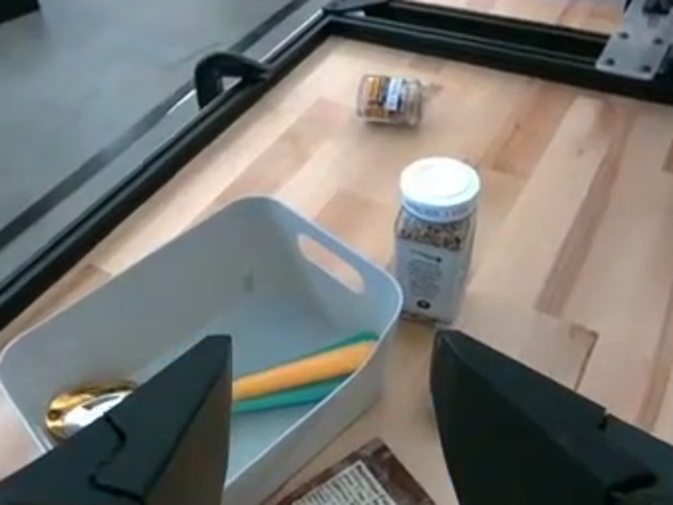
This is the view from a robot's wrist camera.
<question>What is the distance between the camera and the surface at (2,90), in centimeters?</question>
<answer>I'd estimate 234.4 centimeters.</answer>
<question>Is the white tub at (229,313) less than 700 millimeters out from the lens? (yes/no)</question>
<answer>yes</answer>
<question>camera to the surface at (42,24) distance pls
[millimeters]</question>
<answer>Roughly 2728 millimeters from the viewpoint.</answer>
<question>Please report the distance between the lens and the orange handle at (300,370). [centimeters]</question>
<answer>I'd say 37.8 centimeters.</answer>
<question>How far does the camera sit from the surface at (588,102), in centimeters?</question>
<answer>About 60.8 centimeters.</answer>
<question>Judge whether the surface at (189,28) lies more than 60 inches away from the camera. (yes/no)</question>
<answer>yes</answer>
